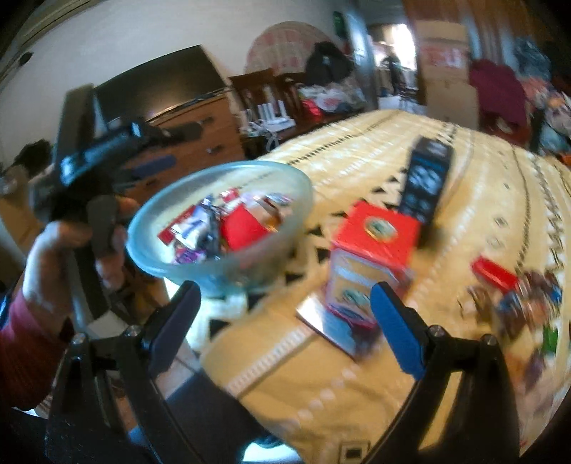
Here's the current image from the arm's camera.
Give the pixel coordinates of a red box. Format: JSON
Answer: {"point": [375, 243]}
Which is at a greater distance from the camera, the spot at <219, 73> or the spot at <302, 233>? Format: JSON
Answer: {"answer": "spot at <219, 73>"}
